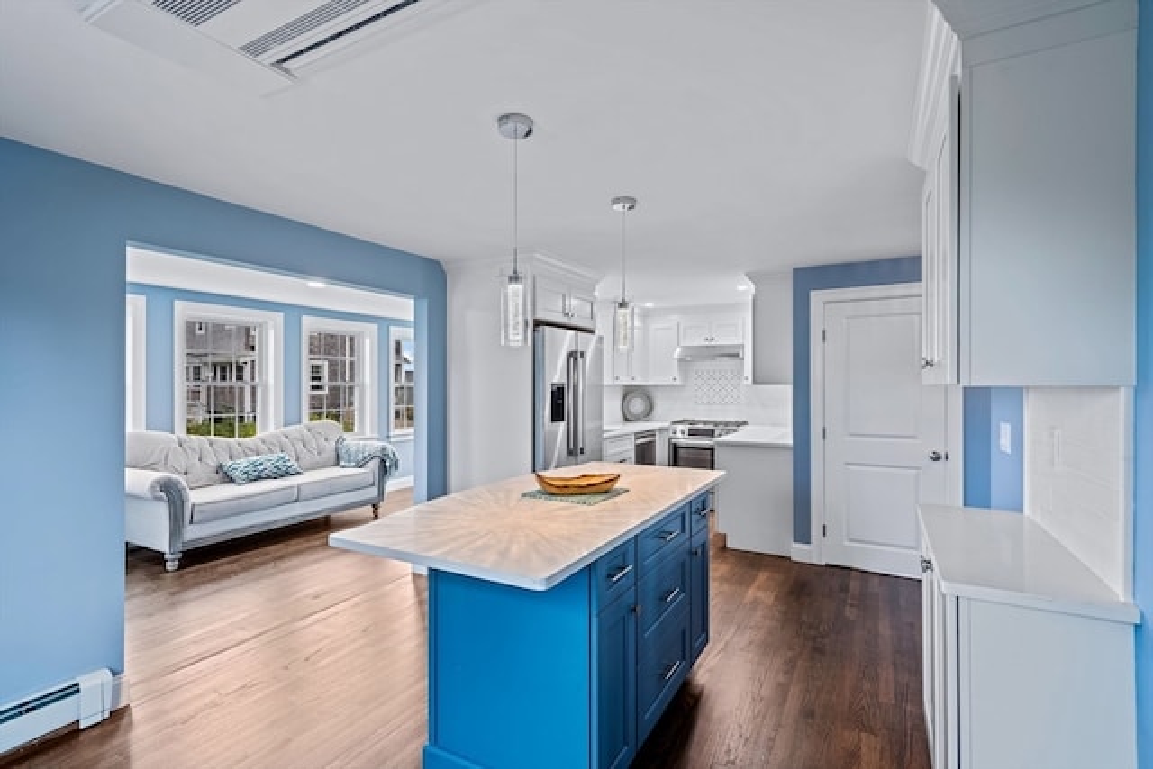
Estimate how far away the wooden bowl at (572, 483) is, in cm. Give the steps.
Edge pixels: (536, 483), (617, 482)
Real span ≈ 35.7 cm
Span in pixels = sqrt((617 - 536)^2 + (483 - 482)^2) = 81 px
Focal length ≈ 580 px
Distance from the camera = focal length * real span / span in pixels = 580 * 35.7 / 81 = 255.6 cm
